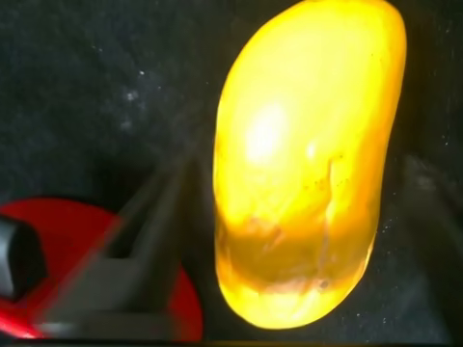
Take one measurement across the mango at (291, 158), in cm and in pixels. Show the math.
Actual span: about 5.0 cm
Edge pixels: (214, 145), (383, 174)
Span in the image = sqrt((383 - 214)^2 + (174 - 145)^2) = 171 px
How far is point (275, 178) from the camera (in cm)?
8.3
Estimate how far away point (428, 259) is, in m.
0.099
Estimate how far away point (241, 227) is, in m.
0.092
